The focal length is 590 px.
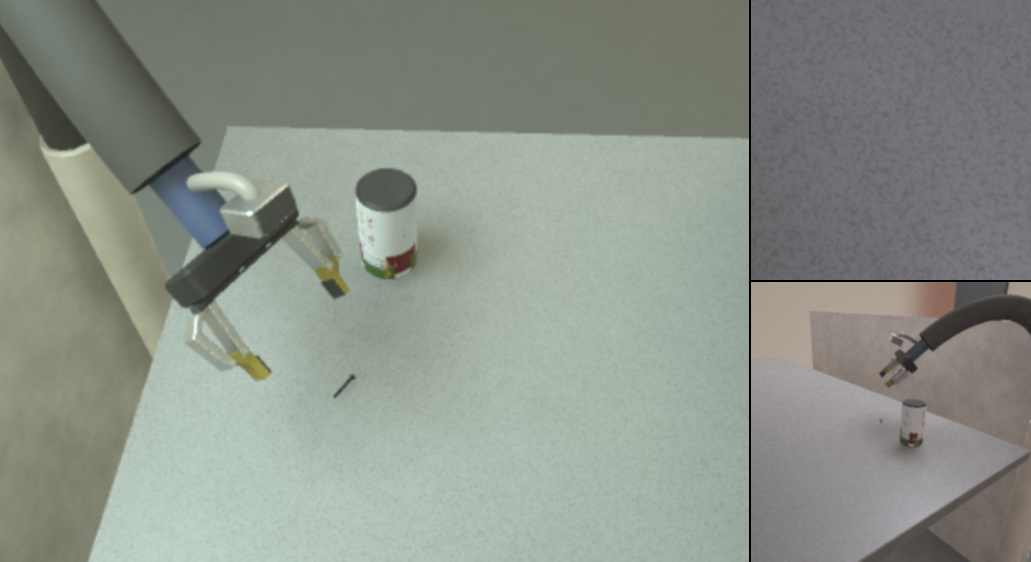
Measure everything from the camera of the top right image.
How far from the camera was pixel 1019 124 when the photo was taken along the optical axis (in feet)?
0.990

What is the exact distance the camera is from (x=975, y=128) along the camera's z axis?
11.69 inches

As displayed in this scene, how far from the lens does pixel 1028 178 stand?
289mm

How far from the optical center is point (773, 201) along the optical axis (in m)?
0.264
